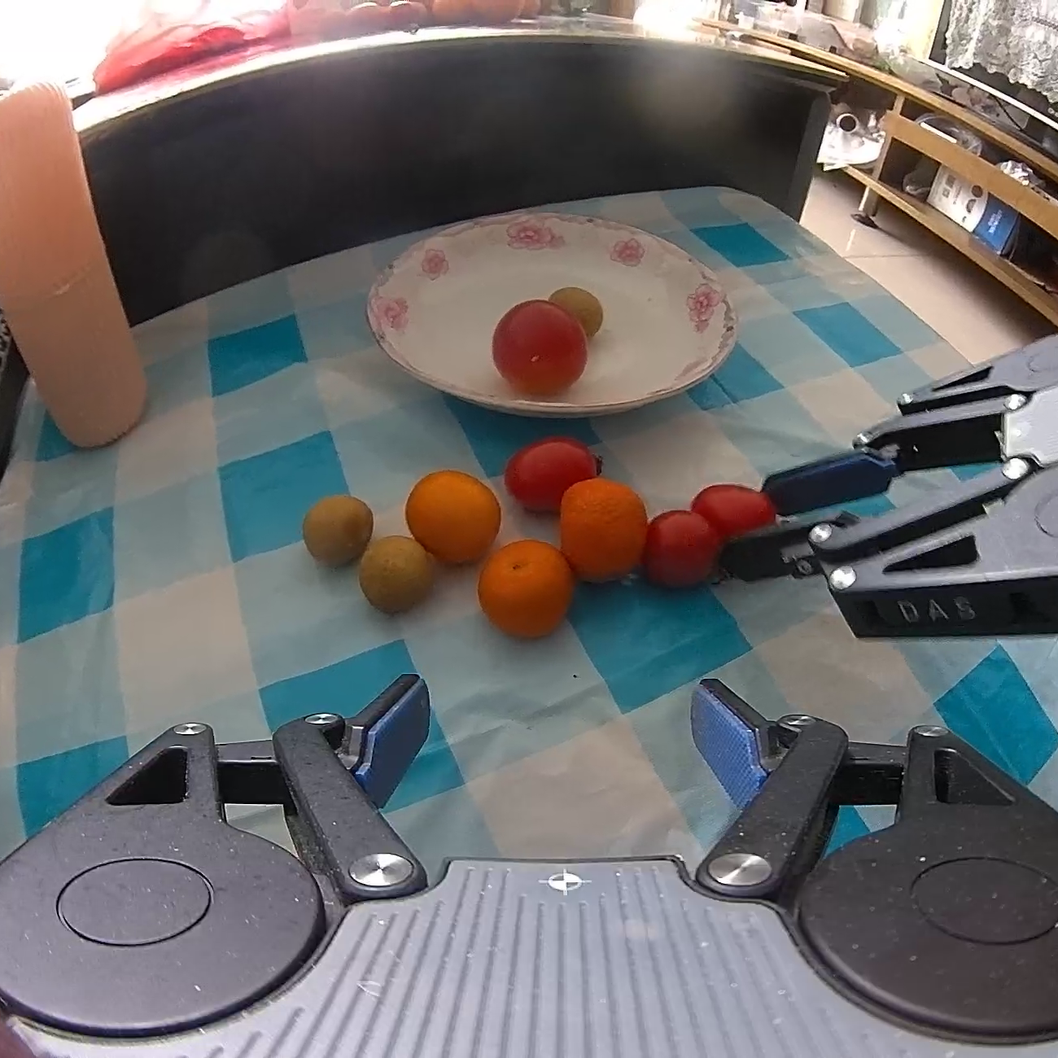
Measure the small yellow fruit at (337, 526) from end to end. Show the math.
Actual size ≈ 2.6 cm
Edges: (337, 495), (337, 566)
Size in the image = 566 - 495 = 71 px
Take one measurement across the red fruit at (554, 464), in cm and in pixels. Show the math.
Actual size ≈ 3.3 cm
Edges: (517, 500), (579, 442)
Size in the image = √((579 - 517)² + (500 - 442)²) = 85 px
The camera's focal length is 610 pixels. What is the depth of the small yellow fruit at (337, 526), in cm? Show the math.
Distance from the camera = focal length × actual size / size in the image = 610 × 2.6 / 71 = 22.3 cm
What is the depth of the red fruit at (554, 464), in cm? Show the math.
Distance from the camera = focal length × actual size / size in the image = 610 × 3.3 / 85 = 23.7 cm
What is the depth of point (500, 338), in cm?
25.2
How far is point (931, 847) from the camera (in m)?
0.05
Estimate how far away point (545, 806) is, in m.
0.18
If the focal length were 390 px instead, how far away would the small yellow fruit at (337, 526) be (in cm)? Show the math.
Distance from the camera = focal length × actual size / size in the image = 390 × 2.6 / 71 = 14.3 cm
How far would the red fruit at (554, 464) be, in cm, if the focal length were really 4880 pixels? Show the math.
Distance from the camera = focal length × actual size / size in the image = 4880 × 3.3 / 85 = 189.5 cm
